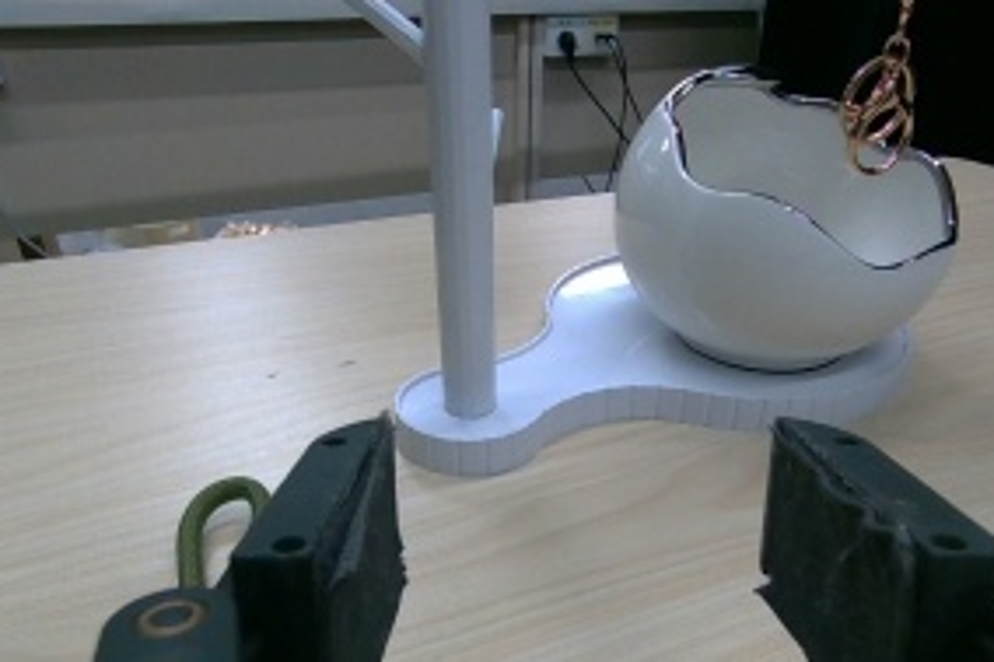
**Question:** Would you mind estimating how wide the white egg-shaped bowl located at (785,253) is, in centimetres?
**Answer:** 12.1 cm

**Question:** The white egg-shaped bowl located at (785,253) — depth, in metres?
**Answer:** Its depth is about 0.261 m.

